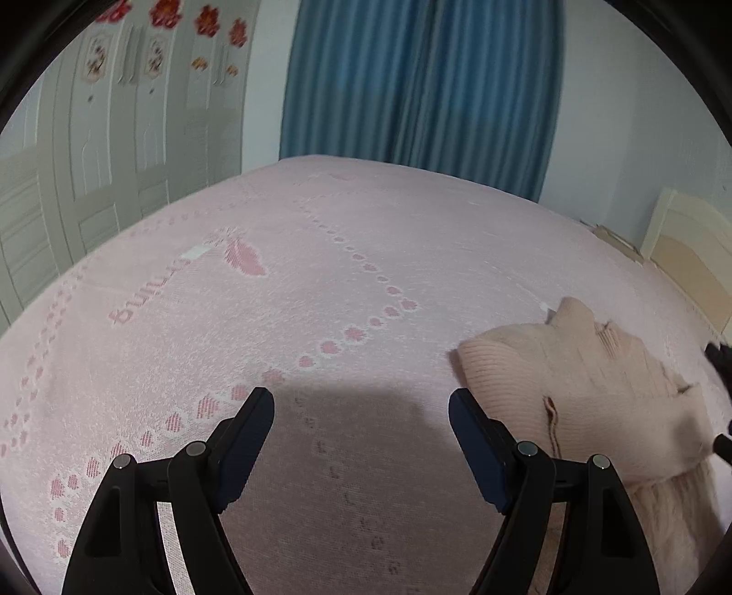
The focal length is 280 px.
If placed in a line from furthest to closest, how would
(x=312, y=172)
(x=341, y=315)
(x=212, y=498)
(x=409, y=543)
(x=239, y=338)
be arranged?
(x=312, y=172), (x=341, y=315), (x=239, y=338), (x=409, y=543), (x=212, y=498)

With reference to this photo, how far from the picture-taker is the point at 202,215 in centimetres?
43.3

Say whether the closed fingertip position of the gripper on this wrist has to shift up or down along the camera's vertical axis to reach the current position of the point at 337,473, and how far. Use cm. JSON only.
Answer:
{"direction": "down", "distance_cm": 5.0}

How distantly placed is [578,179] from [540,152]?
41.6 centimetres

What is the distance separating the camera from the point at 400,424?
0.550 feet

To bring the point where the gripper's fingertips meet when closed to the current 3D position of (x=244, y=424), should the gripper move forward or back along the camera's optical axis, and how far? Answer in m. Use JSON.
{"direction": "back", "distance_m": 0.049}

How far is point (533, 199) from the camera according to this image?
1.717m

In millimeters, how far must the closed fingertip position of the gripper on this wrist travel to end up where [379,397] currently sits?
57

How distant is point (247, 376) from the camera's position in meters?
0.181

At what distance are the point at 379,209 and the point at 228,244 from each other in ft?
0.996

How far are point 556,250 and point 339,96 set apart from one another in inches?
70.31

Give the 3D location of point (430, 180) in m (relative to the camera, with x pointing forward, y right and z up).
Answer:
(1.006, 0.277, 0.542)

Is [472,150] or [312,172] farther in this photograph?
[472,150]

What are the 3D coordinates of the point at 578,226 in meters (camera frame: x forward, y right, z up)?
(1.059, 1.098, 0.456)

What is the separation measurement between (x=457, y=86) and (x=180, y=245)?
1988 mm

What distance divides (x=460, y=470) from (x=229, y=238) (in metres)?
0.381

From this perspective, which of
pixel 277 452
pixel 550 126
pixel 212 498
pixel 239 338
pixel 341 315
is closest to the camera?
pixel 212 498

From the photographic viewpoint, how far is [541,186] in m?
1.648

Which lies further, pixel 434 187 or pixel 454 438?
pixel 434 187

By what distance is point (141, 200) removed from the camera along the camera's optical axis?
1.047 metres

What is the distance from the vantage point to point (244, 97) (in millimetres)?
1599

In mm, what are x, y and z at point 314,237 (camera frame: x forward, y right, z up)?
(377, -64, 109)

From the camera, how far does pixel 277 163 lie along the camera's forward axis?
959 millimetres

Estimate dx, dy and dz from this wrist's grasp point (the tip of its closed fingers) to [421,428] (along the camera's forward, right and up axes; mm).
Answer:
(36, 38, -35)

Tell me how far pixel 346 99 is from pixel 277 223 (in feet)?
5.800

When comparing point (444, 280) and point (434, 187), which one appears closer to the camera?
point (444, 280)

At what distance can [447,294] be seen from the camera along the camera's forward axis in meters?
0.301
